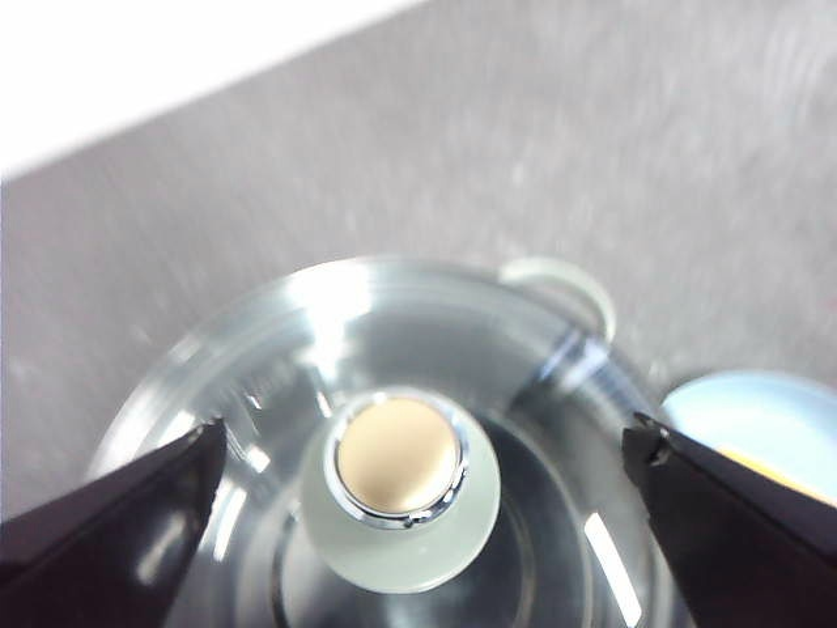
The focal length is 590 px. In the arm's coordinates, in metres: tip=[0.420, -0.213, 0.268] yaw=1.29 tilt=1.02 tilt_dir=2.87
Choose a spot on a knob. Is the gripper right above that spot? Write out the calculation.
Knob: pixel (399, 491)
Where the gripper would land: (432, 527)
Offset right in the picture ≈ -0.010 m
Offset up in the picture ≈ 0.010 m
Picture right, in the arm's axes = (cos(yaw), sin(yaw)) = (cos(1.29), sin(1.29)) = (0.277, 0.961)
Picture up, in the arm's axes = (-sin(yaw), cos(yaw)) = (-0.961, 0.277)
Move = offset right · picture right + offset up · picture up = -0.010 · (0.277, 0.961) + 0.010 · (-0.961, 0.277) = (-0.012, -0.007) m
Goal = tip + move = (0.420, -0.213) + (-0.012, -0.007) = (0.408, -0.220) m
Distance to move = √((-0.012)² + (-0.007)²) = 0.014 m
Lined up (within 0.02 m)? 0.014 < 0.02, so yes
